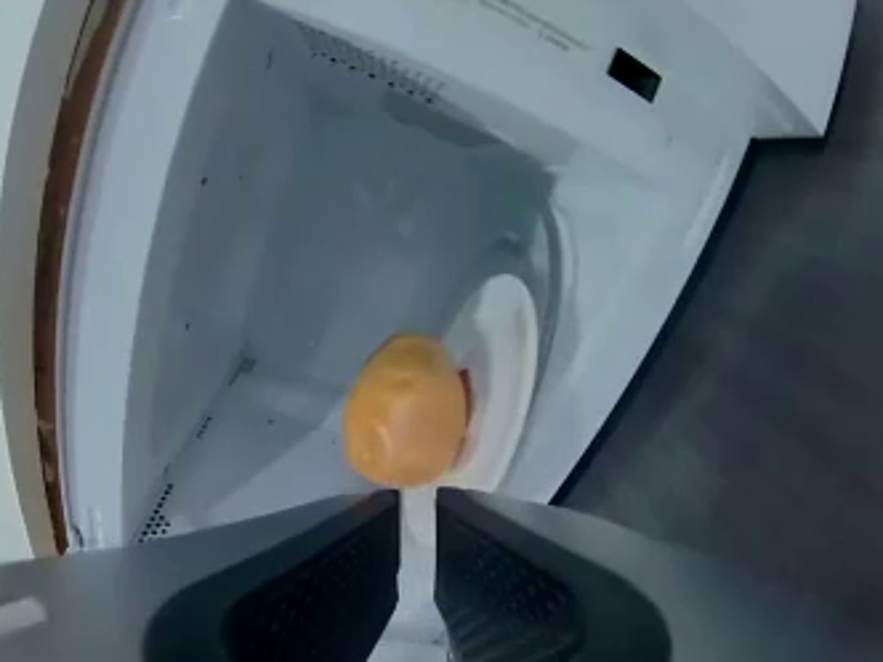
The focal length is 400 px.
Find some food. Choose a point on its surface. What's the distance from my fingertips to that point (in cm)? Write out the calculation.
Where the fingertips would meet: at (395, 484), depth ≈ 10.7 cm
Food: at (405, 410), depth ≈ 19.1 cm
Forward = object depth - fingertip depth = 19.1 - 10.7 = 8.4 cm
Right of the fingertips ≈ 0.0 cm
Down from the fingertips ≈ 0.3 cm
Distance = √(forward² + right² + down²) = √(8.4² + 0.0² + 0.3²) = 8.4 cm
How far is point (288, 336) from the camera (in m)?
0.401
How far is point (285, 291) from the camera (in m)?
0.383
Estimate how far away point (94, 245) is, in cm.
12.3
